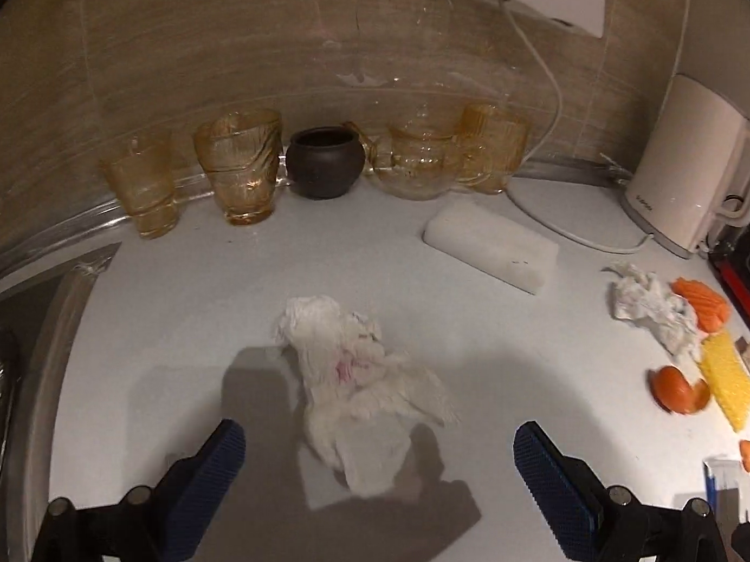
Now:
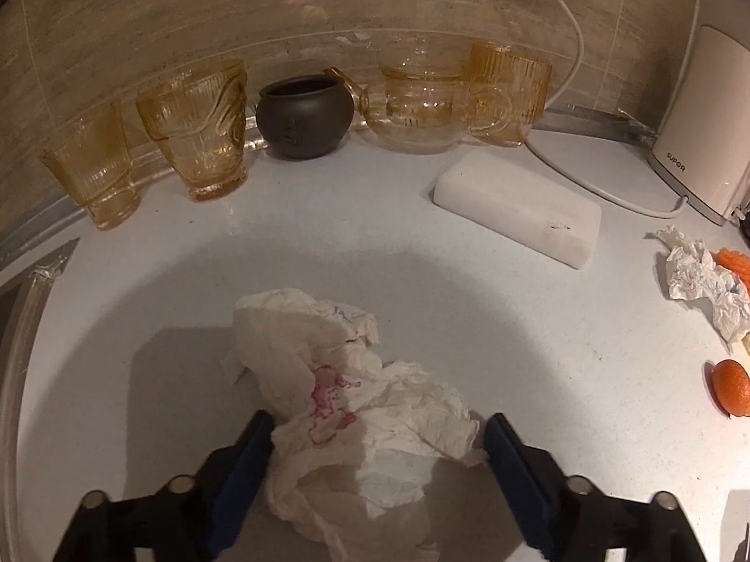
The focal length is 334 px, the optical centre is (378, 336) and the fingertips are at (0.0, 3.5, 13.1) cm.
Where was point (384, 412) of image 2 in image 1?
[385, 385]
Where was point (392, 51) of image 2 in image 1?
[398, 108]
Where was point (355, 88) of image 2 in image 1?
[366, 140]
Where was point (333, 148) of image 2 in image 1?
[346, 190]
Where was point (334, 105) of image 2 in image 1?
[349, 157]
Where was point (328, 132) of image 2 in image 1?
[343, 179]
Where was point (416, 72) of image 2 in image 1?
[417, 134]
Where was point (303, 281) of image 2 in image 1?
[324, 292]
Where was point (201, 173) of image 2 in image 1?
[240, 203]
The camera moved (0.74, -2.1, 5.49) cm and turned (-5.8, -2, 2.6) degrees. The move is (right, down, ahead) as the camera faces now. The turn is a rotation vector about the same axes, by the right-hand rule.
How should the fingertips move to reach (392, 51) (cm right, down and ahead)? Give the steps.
Match in image 1: (398, 108)
Lens distortion: too large to triangulate
Depth ~ 19.2 cm
Right of the camera ~ 1.1 cm
Down from the camera ~ -22.7 cm
From the fingertips = (right, down, depth) - fingertips = (1.1, -22.7, 19.2) - (0.0, 3.5, 13.1) = (1.1, -26.2, 6.1) cm
Would the fingertips close on that exact spot? no
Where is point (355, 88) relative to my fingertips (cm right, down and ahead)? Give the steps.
Match in image 1: (366, 140)
Lens distortion: too large to triangulate
Depth ~ 21.4 cm
Right of the camera ~ -1.9 cm
Down from the camera ~ -20.0 cm
From the fingertips = (right, down, depth) - fingertips = (-1.9, -20.0, 21.4) - (0.0, 3.5, 13.1) = (-1.9, -23.5, 8.3) cm
Would the fingertips close on that exact spot? no
